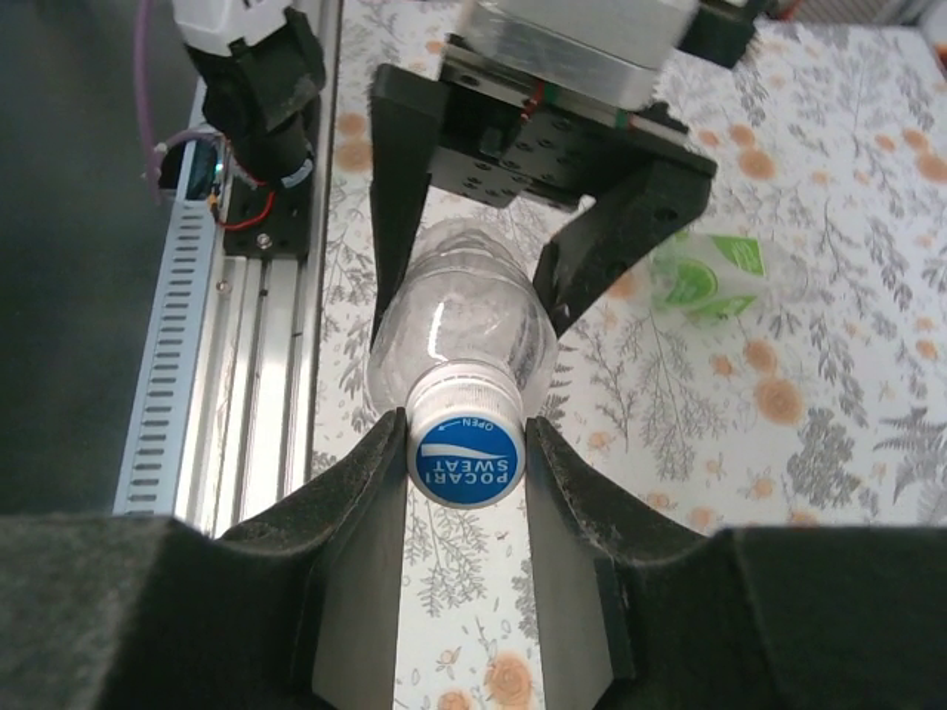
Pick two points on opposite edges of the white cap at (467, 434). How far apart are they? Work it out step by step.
Actual span ≈ 2.7 cm
Endpoints: (409, 434), (523, 434)
Apparent span = 523 - 409 = 114 px
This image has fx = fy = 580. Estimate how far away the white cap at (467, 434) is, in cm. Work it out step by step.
Depth = focal length · actual span / apparent span = 580 · 2.7 / 114 = 13.7 cm
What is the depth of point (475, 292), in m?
0.182
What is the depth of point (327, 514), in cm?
8.1
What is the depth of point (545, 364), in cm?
18.9
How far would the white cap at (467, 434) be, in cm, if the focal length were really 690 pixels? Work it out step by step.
Depth = focal length · actual span / apparent span = 690 · 2.7 / 114 = 16.3 cm
